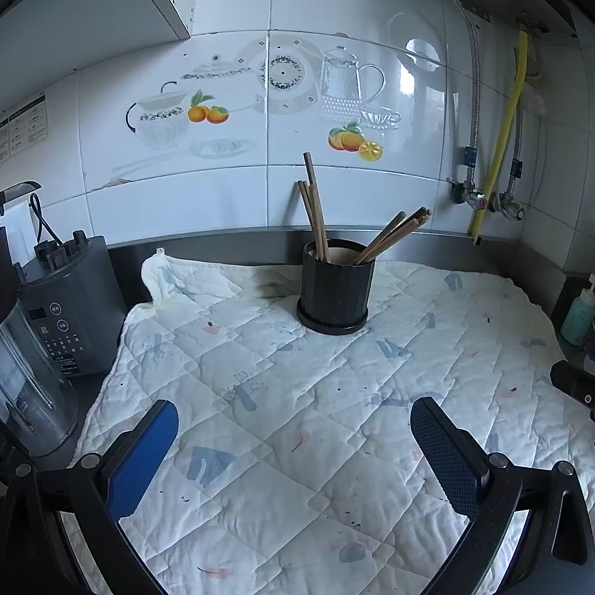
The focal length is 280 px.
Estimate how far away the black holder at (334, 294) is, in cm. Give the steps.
Actual size ≈ 9.7 cm
Edges: (301, 283), (369, 290)
Apparent size = √((369 − 301)² + (290 − 283)²) = 68 px
Depth = focal length × actual size / apparent size = 280 × 9.7 / 68 = 39.9 cm
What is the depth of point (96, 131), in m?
0.304
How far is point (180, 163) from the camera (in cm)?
37.9
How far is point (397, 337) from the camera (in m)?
0.406
